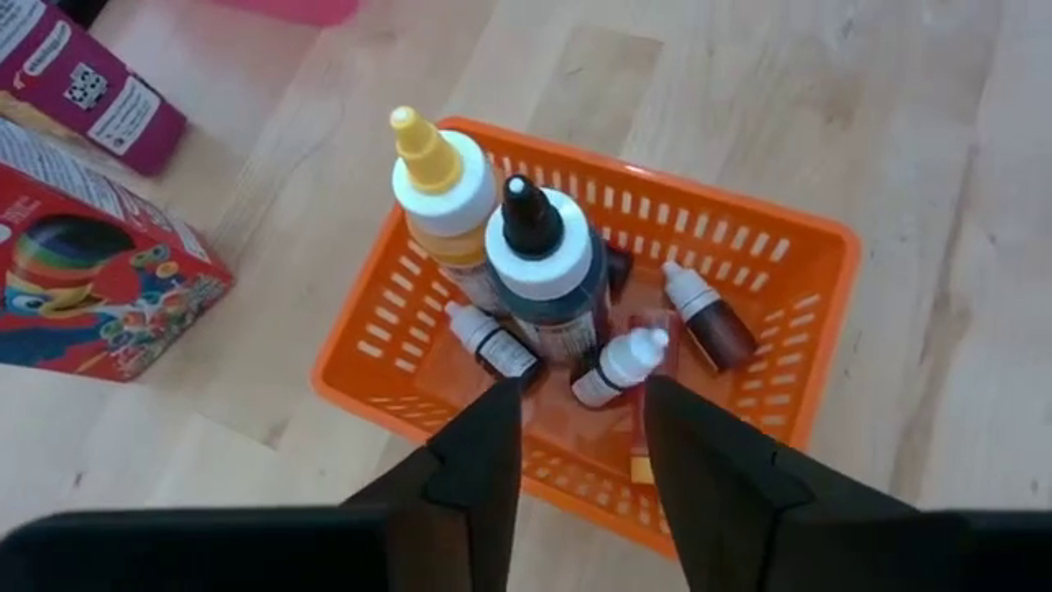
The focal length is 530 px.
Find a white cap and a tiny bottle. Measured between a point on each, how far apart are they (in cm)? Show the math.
White cap: pixel (633, 354), depth ≈ 18.1 cm
Tiny bottle: pixel (720, 334), depth ≈ 20.0 cm
Difference across the image ≈ 3.7 cm
Depth difference = 20.0 - 18.1 = 1.9 cm
Distance = sqrt(difference across the image^2 + depth difference^2) = sqrt(3.7^2 + 1.9^2) = 4.2 cm
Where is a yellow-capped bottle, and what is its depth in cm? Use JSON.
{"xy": [444, 183], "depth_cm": 14.1}
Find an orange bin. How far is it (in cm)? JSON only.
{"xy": [776, 255], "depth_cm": 19.3}
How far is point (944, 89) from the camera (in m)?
0.233
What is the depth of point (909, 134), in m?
0.229
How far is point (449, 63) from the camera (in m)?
0.280
